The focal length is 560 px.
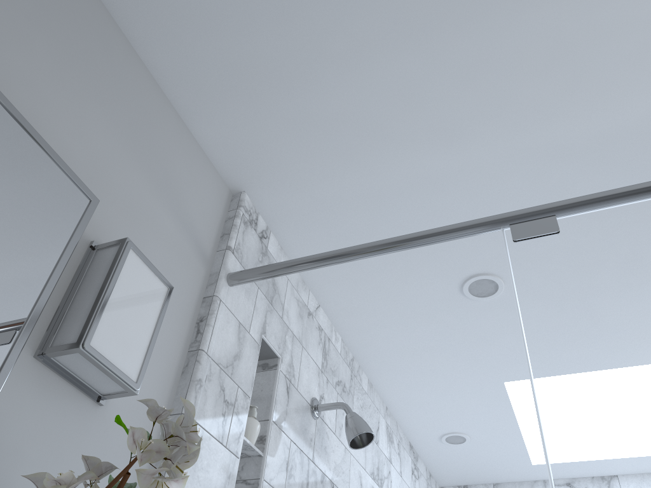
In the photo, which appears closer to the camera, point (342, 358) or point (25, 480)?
point (25, 480)

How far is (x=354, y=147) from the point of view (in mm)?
1564

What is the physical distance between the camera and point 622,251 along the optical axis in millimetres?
5040

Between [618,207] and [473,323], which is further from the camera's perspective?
[473,323]

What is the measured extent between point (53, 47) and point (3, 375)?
0.66 m

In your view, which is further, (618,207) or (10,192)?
(618,207)

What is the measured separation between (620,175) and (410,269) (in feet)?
14.2

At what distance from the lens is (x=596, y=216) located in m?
5.20

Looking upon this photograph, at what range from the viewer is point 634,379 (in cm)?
231

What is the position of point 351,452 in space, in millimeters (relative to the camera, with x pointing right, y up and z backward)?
(236, -1916, -5172)

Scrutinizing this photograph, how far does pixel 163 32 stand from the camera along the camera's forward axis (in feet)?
4.46

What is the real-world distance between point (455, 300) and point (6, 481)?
5.11 metres

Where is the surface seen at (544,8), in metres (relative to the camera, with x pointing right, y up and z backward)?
(0.48, 0.52, -1.25)

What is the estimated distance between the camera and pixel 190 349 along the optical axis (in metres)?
1.34

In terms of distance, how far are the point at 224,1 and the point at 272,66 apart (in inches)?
7.4

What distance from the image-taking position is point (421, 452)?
5794 millimetres

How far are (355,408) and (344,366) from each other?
45 centimetres

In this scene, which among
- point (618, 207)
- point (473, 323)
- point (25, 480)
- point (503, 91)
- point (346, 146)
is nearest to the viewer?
point (25, 480)

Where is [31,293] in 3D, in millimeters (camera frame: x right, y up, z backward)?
(-485, -82, -929)

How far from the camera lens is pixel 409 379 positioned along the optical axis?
5.74m

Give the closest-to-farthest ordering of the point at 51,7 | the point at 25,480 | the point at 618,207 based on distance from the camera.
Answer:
the point at 25,480 → the point at 51,7 → the point at 618,207

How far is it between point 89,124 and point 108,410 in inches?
23.1

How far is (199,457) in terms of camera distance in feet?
15.3
